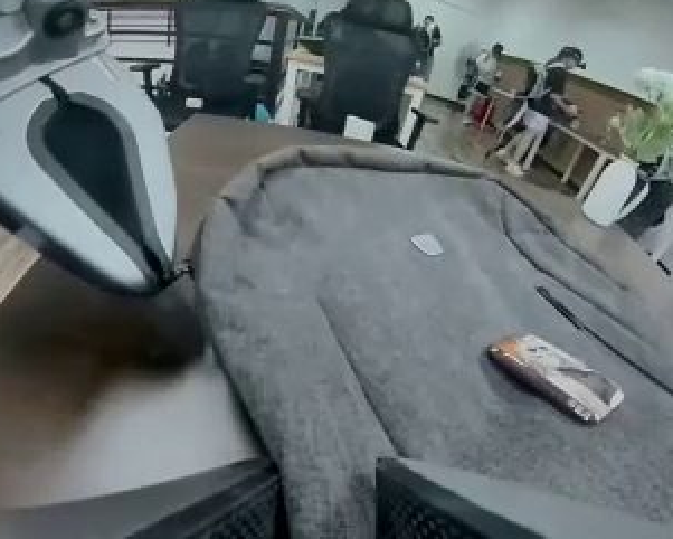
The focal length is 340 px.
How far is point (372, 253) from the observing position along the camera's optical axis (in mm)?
202

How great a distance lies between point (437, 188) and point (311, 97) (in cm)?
154.1

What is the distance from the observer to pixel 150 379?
0.479 ft

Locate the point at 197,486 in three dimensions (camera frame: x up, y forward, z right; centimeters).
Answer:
(-5.8, 7.6, -3.7)

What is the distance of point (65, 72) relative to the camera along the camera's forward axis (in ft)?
0.376

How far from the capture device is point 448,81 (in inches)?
197.70

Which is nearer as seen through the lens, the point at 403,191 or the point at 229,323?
the point at 229,323

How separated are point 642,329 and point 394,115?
5.441ft

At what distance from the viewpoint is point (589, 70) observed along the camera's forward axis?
10.667 feet

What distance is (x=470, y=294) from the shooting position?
194 millimetres

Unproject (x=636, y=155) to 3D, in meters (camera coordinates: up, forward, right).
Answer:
(0.199, 0.444, 0.497)

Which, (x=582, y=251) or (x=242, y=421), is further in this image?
(x=582, y=251)

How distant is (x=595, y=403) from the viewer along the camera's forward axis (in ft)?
0.467

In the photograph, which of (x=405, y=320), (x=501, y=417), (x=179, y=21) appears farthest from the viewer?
(x=179, y=21)

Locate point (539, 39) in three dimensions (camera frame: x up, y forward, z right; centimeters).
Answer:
(331.4, 390.3, 285.8)

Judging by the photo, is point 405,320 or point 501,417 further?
point 405,320

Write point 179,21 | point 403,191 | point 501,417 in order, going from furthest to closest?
point 179,21 > point 403,191 > point 501,417

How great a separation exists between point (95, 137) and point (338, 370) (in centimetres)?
15.7

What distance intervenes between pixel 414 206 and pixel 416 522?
0.203m

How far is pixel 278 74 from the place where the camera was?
1.808m

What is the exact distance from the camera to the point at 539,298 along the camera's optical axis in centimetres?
20.8

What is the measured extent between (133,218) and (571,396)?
0.227 metres

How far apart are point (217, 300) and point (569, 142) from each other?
4.963m
